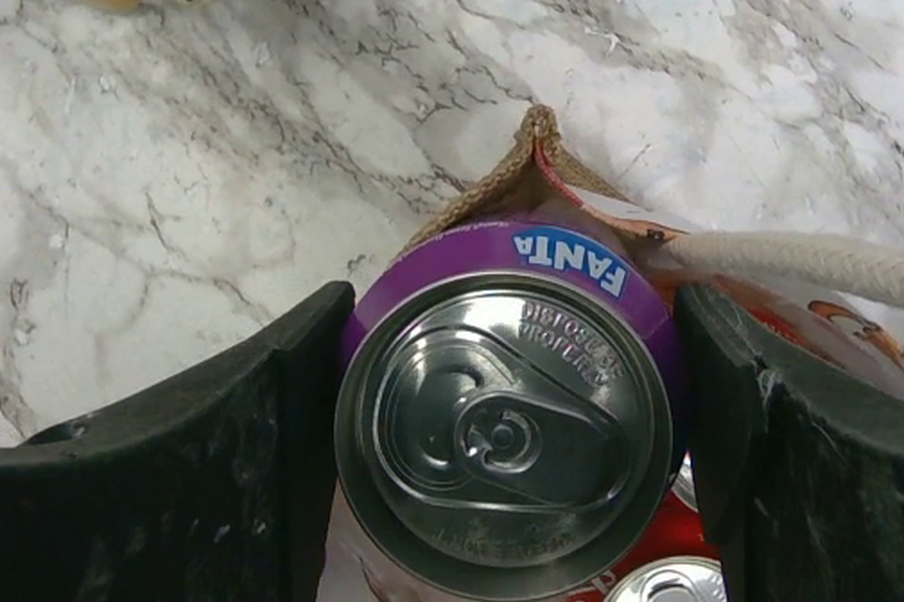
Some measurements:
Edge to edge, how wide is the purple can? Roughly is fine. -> 56 mm
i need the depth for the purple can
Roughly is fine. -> I'd estimate 110 mm.
